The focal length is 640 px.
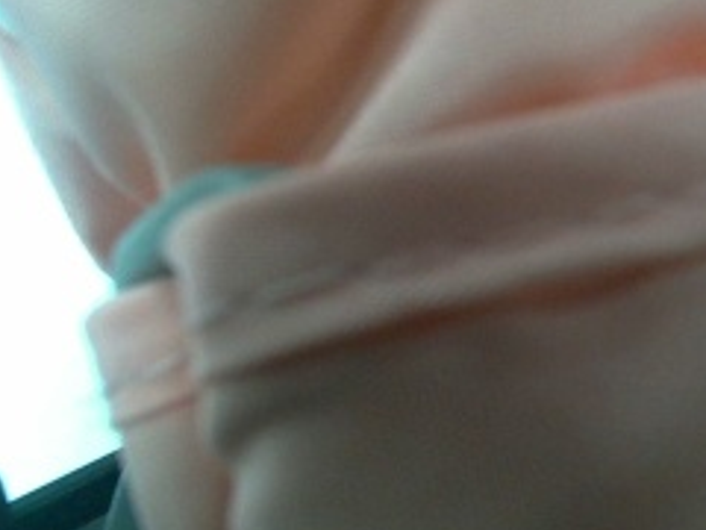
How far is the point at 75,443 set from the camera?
0.504 feet

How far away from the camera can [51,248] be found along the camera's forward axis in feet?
0.565

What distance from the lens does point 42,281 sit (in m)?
0.169

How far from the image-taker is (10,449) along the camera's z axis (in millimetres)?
156

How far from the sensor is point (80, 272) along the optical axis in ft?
0.556
